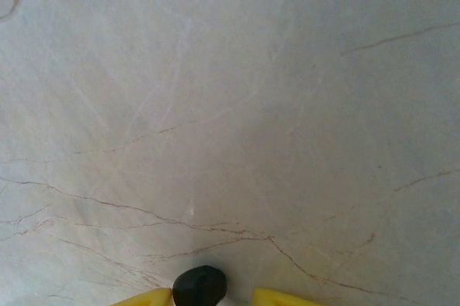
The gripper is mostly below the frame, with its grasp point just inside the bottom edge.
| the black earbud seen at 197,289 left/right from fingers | left 4 mm |
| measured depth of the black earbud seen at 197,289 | 88 mm |
